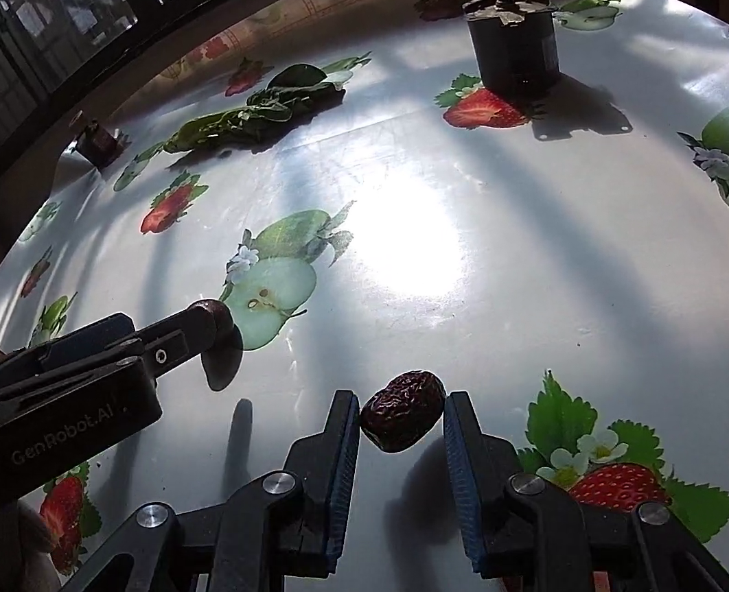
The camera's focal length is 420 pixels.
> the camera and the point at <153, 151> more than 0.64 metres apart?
no
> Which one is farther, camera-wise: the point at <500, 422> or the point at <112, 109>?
the point at <112, 109>
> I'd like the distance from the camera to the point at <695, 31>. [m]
~0.182 metres
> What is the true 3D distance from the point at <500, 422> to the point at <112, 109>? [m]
~1.513 metres
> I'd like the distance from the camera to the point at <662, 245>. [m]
~0.139 metres
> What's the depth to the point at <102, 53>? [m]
~1.099 metres
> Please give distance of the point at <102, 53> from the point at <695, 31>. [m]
~1.634 metres
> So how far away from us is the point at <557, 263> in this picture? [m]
~0.155 metres
